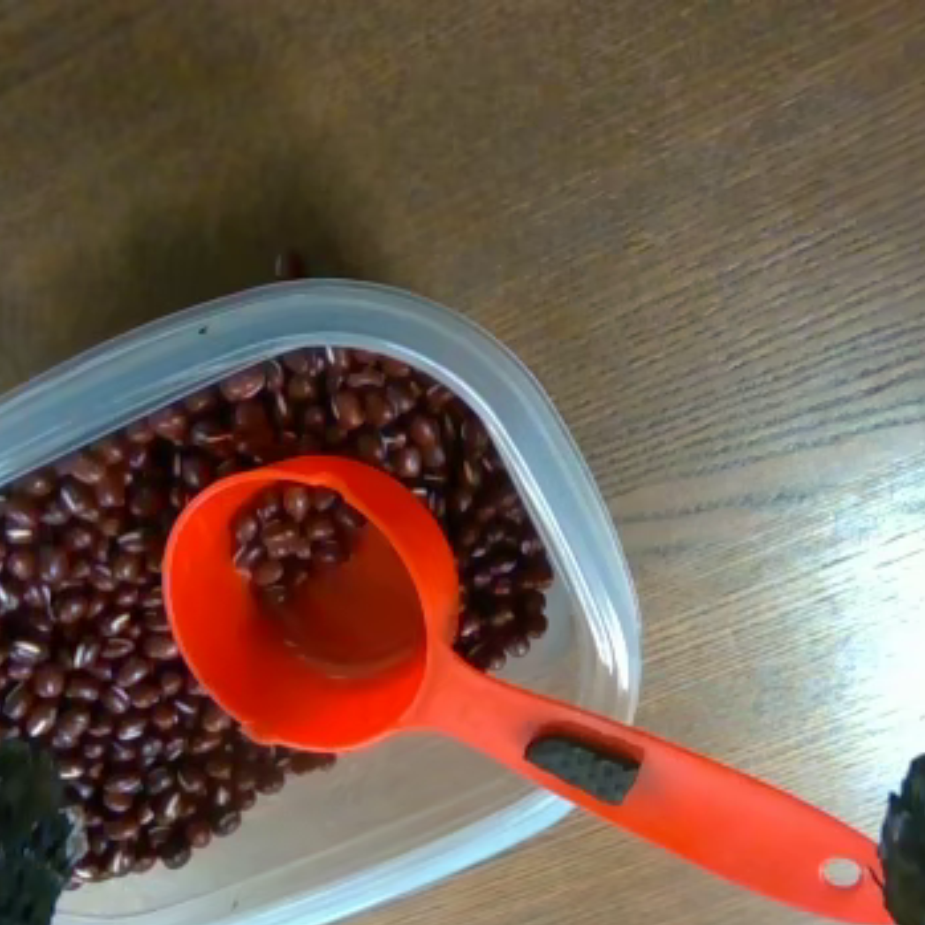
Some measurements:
Q: From fingertips to the scoop at pixel 332,671, what's the distance (centimetres)? Tell me briefly.
A: Looks like 9.7 centimeters.
